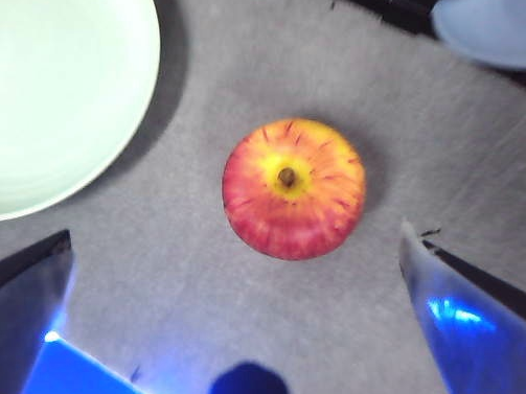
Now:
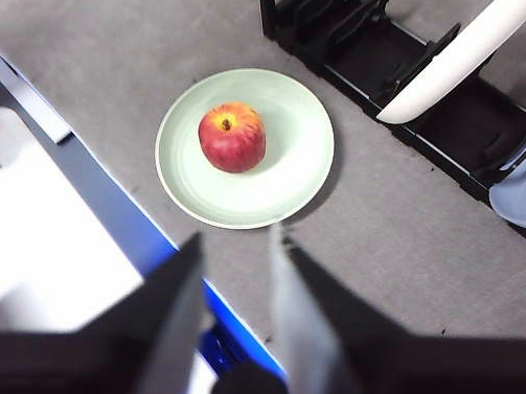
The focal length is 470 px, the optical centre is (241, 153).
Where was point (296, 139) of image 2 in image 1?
[99, 21]
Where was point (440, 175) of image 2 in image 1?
[347, 11]
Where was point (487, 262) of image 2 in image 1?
[452, 135]
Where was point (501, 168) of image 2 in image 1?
out of view
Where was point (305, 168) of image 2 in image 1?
[126, 68]
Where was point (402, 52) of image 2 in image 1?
out of view
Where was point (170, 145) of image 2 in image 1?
out of view
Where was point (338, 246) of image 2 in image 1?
[212, 183]
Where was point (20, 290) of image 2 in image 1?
out of view
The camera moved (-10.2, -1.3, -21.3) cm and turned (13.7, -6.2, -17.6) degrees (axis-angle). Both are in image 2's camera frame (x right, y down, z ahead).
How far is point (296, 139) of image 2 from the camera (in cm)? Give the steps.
Same point in image 1: (99, 21)
Lens distortion: small
Corrected for the turn = (99, 21) rotated by (-13.7, 6.2, 17.6) degrees = (184, 110)
Parallax in x = 184 - 296 = -112 px
Pixels from centre = 184 - 241 = -57 px
Depth = (focal length * move right - pixels from centre * move ahead) / parallax = (470 * (-10.2) - (-57) * (-21.3)) / (-112) = (-4794 - 1214.1) / (-112) = -6008.1 / (-112) = 53.6 cm
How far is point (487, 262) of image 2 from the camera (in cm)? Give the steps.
Same point in image 1: (452, 135)
Lens distortion: small
Corrected for the turn = (452, 135) rotated by (-13.7, 6.2, 17.6) degrees = (502, 330)
Parallax in y = 330 - 262 = 68 px
Pixels from centre = 330 - 153 = 177 px
Depth = (focal length * move down - pixels from centre * move ahead) / parallax = (470 * (-1.3) - 177 * (-21.3)) / 68 = (-611 - (-3770.1)) / 68 = 3159.1 / 68 = 46.5 cm
